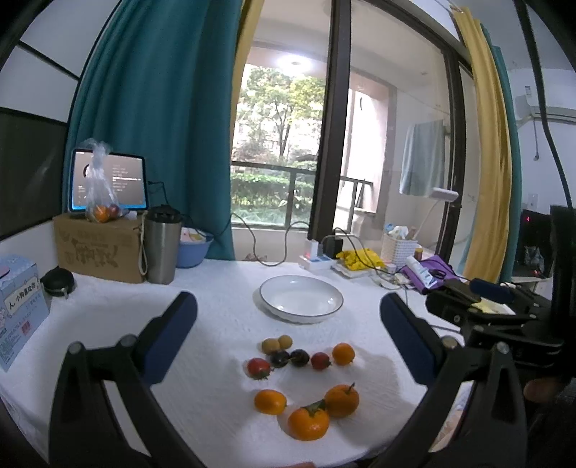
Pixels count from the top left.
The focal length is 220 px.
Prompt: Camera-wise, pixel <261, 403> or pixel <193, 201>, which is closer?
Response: Pixel <261, 403> sits closer.

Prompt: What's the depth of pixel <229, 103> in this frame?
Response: That's 47.2 centimeters.

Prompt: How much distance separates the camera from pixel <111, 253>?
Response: Somewhere near 36.5 centimeters.

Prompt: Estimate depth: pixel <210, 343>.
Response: 29.7 centimeters, roughly.

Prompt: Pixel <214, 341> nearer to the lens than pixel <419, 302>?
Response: Yes.

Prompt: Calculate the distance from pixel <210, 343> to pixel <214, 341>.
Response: I'd say 0.9 centimeters.

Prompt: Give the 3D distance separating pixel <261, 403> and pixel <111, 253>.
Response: They're about 41.9 centimeters apart.

